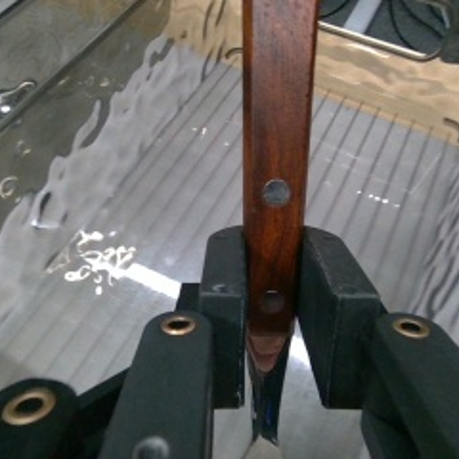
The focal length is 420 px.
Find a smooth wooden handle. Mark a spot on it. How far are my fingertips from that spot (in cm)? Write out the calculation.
Where the fingertips would meet: pixel (262, 254), depth ≈ 11.2 cm
Smooth wooden handle: pixel (278, 20), depth ≈ 7.4 cm
Forward = object depth - fingertip depth = 7.4 - 11.2 = -3.8 cm
Right of the fingertips ≈ 0.0 cm
Down from the fingertips ≈ -4.4 cm
Straight-line distance = sqrt(forward^2 + right^2 + down^2) = sqrt((-3.8)^2 + 0.0^2 + (-4.4)^2) = 5.8 cm
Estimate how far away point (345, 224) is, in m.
0.202
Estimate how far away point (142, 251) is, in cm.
19.0
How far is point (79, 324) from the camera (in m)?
0.174
